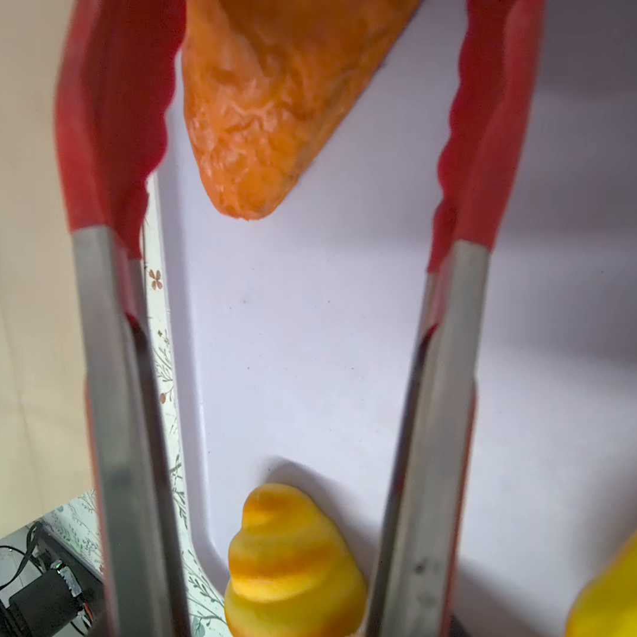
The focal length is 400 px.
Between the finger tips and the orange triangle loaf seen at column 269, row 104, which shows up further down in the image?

The finger tips

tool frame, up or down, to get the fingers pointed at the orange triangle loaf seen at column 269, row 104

Up

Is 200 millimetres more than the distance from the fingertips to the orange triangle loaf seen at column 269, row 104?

Yep

